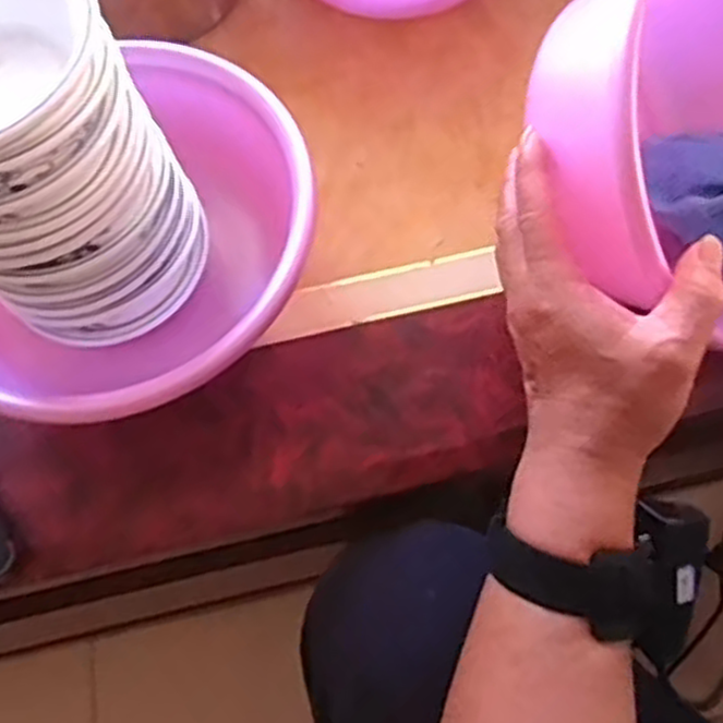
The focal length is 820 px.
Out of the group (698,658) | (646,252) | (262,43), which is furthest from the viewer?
(698,658)

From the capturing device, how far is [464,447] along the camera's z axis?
468mm

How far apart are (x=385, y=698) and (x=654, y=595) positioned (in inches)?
5.86

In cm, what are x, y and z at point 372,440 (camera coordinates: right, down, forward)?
(0.8, 4.3, 47.8)

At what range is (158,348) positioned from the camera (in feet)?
1.61

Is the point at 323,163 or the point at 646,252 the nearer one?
the point at 646,252

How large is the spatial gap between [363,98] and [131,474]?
0.955ft

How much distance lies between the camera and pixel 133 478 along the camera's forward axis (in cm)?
49.2

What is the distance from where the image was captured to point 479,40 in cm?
57.7

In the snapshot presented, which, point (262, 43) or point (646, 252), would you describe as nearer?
point (646, 252)

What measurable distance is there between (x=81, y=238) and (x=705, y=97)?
0.38 metres

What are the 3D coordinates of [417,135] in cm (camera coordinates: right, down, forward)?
(3.8, -15.6, 54.6)

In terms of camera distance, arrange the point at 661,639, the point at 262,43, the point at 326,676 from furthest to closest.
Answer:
the point at 262,43 → the point at 326,676 → the point at 661,639

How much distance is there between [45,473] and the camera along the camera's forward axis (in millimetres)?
494

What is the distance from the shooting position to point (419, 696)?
0.44m

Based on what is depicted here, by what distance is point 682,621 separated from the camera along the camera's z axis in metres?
0.40

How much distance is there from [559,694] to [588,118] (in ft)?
0.81

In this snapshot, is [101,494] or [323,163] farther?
[323,163]

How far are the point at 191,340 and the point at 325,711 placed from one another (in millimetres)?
212

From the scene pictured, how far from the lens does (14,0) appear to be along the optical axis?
355 millimetres

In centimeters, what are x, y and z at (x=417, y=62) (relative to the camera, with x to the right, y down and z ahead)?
(4.1, -22.0, 57.6)

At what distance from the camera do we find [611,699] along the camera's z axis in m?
0.35

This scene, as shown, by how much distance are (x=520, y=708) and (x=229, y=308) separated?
267 millimetres
